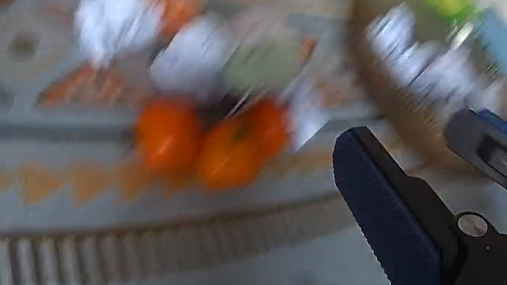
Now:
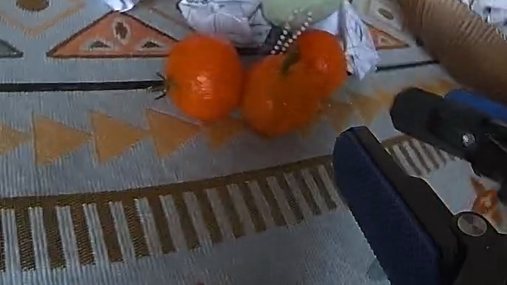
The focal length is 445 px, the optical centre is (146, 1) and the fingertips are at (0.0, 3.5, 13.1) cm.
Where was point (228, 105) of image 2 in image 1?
[185, 164]
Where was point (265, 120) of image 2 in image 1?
[216, 178]
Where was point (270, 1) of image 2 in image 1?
[232, 71]
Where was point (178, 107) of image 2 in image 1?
[143, 158]
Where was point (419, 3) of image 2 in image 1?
[372, 68]
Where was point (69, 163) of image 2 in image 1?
[50, 204]
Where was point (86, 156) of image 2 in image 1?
[64, 198]
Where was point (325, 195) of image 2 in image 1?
[261, 240]
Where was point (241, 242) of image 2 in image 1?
[185, 276]
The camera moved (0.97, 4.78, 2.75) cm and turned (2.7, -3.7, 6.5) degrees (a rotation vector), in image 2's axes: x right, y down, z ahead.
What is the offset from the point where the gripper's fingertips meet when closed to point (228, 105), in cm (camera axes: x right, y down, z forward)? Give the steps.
In image 1: (185, 164)
Lens distortion: too large to triangulate
Depth by eye ≈ 19.6 cm
Right of the camera = (x − centre x) × depth / focal length = (228 − 146) × 19.6 / 445 = 3.6 cm
Down from the camera = (y − centre y) × depth / focal length = (105 − 1) × 19.6 / 445 = 4.6 cm
Offset = (right, down, depth) − fingertips = (3.6, 4.6, 19.6) − (0.0, 3.5, 13.1) = (3.6, 1.1, 6.5) cm
Between the fingers? no
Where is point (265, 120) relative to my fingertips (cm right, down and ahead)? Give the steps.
In image 1: (216, 178)
Lens distortion: too large to triangulate
Depth by eye ≈ 19.7 cm
Right of the camera ≈ 5.6 cm
Down from the camera ≈ 5.5 cm
Offset = (right, down, depth) − fingertips = (5.6, 5.5, 19.7) − (0.0, 3.5, 13.1) = (5.6, 2.0, 6.6) cm
Between the fingers? no
